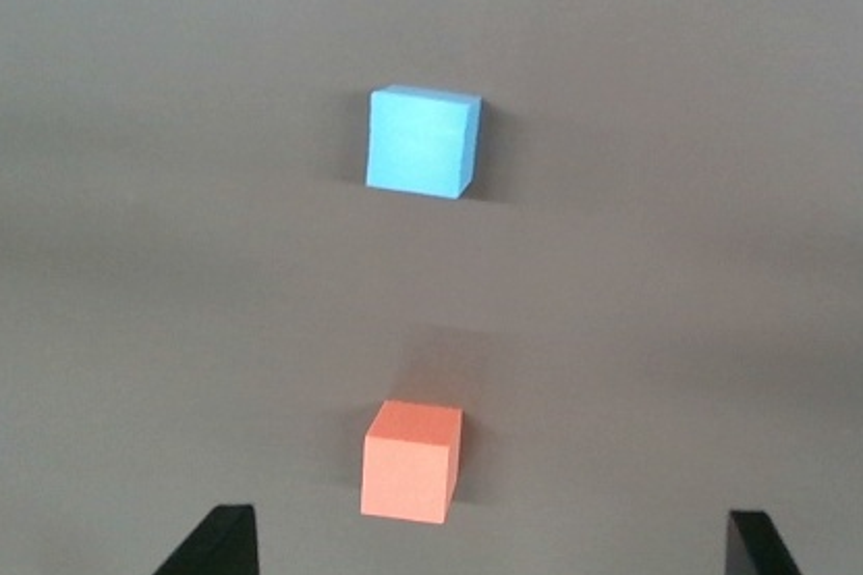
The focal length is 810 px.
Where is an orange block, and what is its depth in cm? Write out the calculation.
Position in the image: (411, 445)
Edges: (403, 517), (417, 406)
Size in the image = sqrt((417 - 403)**2 + (517 - 406)**2) = 112 px
Real size ~ 8.0 cm
Distance = focal length * real size / size in the image = 810 * 8.0 / 112 = 57.9 cm
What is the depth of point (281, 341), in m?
0.609
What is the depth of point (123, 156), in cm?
57.6
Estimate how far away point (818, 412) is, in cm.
60.5
